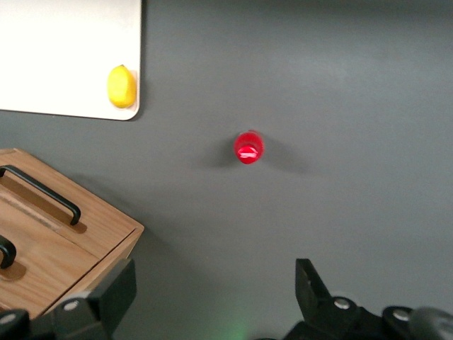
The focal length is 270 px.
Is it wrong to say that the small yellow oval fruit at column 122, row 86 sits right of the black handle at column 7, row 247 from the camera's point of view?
No
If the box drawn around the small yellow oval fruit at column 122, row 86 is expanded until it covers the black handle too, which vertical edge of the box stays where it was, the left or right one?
Right
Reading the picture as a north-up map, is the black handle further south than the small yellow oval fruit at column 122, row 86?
Yes
